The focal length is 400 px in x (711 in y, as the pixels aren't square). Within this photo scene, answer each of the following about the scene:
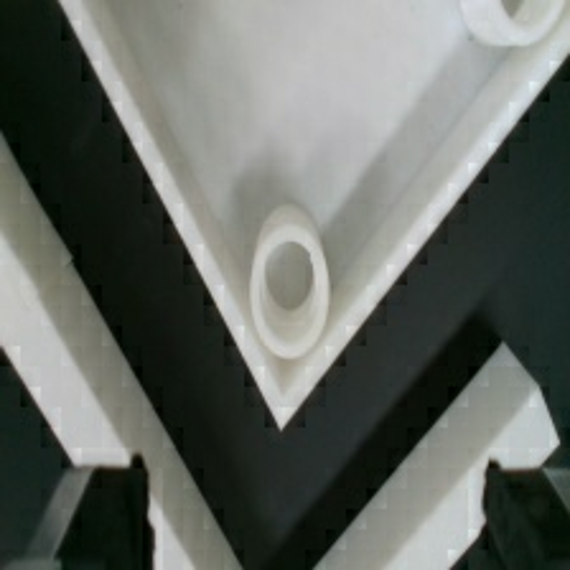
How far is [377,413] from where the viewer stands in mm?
205

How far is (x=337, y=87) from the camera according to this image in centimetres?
17.7

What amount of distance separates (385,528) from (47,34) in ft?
0.645

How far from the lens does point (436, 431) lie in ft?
0.671

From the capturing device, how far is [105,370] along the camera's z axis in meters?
0.180

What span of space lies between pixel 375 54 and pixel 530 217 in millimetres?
88

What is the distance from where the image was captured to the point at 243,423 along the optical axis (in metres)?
0.203

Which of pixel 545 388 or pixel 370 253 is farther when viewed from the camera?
pixel 545 388

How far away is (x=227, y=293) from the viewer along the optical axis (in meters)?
0.159

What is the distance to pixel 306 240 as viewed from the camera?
6.40 inches

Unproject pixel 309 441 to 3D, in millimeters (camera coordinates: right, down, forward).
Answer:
(10, 47, 206)

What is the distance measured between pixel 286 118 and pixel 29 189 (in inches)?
4.51

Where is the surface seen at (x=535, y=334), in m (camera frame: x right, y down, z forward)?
(0.123, 0.015, 0.202)

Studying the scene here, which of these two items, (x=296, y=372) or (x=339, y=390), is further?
(x=339, y=390)

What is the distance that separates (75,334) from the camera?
17.2 cm

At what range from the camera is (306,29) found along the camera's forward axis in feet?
0.564

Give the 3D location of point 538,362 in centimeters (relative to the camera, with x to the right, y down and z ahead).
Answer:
(12.6, 2.3, 20.4)

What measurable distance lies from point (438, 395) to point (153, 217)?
5.81 inches

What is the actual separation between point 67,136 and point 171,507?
0.339ft

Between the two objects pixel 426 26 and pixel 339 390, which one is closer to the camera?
pixel 426 26

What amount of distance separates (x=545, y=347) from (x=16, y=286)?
24.2 cm
